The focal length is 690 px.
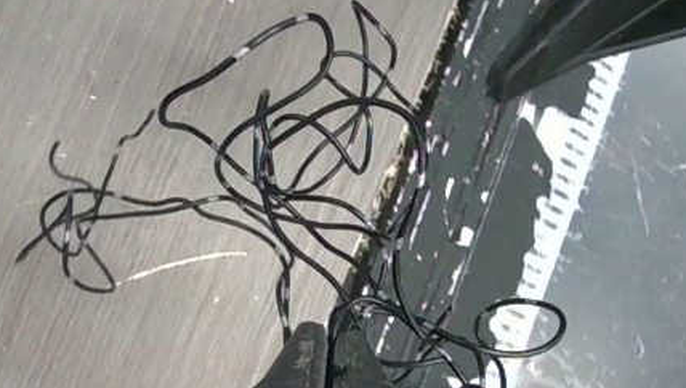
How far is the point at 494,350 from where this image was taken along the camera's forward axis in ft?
1.493

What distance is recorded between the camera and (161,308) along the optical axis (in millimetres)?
382

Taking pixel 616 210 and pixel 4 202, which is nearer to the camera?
pixel 4 202

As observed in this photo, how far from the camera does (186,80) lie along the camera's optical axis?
15.43 inches

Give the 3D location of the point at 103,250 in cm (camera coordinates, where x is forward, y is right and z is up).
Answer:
(37.2, -13.0, -3.1)

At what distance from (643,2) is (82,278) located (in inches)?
11.86

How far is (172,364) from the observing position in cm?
38.3

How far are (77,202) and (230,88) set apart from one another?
10.5 centimetres

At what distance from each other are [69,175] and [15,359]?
0.331 feet

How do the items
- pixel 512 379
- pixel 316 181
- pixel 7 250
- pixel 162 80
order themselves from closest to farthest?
1. pixel 7 250
2. pixel 162 80
3. pixel 316 181
4. pixel 512 379

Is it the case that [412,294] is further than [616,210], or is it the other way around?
[616,210]

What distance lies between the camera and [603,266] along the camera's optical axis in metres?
0.492

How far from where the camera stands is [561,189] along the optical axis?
48.1cm

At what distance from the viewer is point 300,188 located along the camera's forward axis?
1.361 ft

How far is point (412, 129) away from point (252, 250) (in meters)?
0.128

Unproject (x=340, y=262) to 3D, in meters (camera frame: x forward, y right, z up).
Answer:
(0.423, -0.002, -0.042)

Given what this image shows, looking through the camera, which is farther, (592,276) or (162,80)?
(592,276)

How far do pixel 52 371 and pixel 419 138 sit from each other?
25.4 cm

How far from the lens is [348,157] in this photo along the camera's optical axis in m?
0.424

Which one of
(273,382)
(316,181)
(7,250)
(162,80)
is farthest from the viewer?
(316,181)

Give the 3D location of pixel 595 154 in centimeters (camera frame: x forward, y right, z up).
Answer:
(49.1, 17.7, 2.7)

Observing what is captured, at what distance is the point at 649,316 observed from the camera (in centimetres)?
50.6
